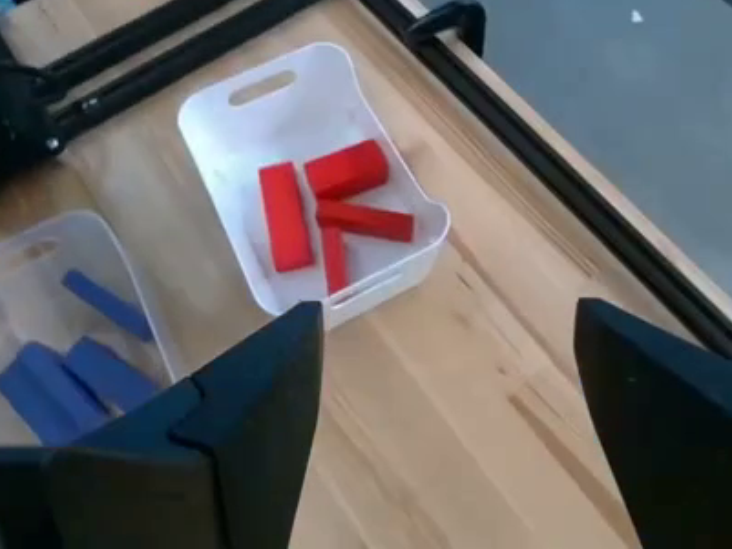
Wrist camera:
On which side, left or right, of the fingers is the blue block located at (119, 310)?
Left, as far as I can tell.

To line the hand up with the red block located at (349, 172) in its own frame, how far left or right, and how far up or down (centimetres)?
You'd move 5.2 centimetres to the left and 7.2 centimetres down.

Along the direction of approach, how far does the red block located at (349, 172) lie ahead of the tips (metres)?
Approximately 0.358 metres.

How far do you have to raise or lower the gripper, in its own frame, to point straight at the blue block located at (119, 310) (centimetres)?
It's 15.6 centimetres down in the gripper's frame.

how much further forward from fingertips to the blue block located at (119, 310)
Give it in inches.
It's 11.2 inches.

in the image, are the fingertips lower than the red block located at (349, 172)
Yes.

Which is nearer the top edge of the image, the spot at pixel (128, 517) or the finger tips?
The finger tips are closer to the top edge than the spot at pixel (128, 517).

